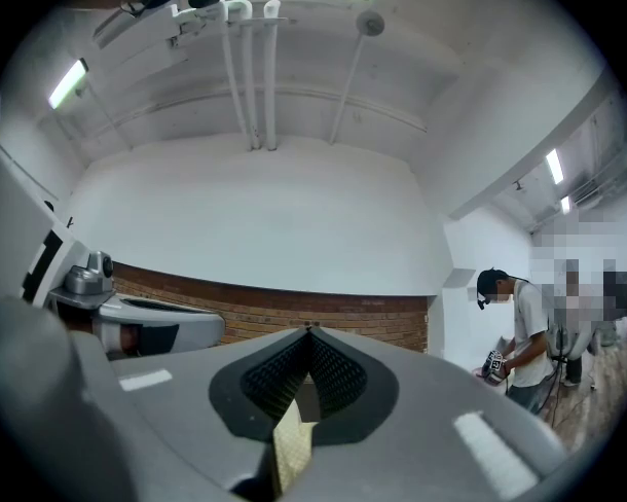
estimated depth of the point at column 223, row 257:
999 mm
depth order the point at column 306, row 281 vs the point at column 398, row 218 - farther:
The point at column 398, row 218
the point at column 305, row 213 observed depth:
1207 mm
the point at column 209, row 229 camera distance:
1043 mm
depth to the point at column 292, row 296:
1123 mm
the point at column 167, row 261 z-depth:
912 mm
